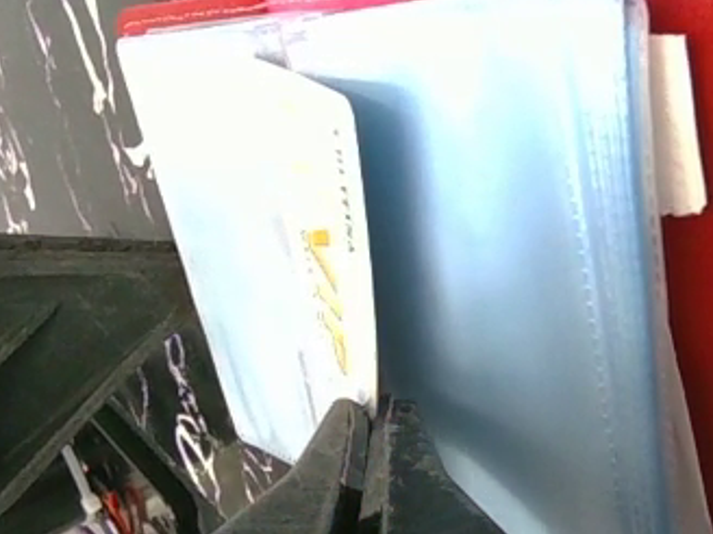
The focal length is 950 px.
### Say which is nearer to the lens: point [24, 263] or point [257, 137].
point [257, 137]

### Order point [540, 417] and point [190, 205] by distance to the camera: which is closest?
point [540, 417]

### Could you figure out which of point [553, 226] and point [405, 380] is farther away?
point [405, 380]

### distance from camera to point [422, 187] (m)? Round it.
0.13

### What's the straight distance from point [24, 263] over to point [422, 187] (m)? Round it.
0.11

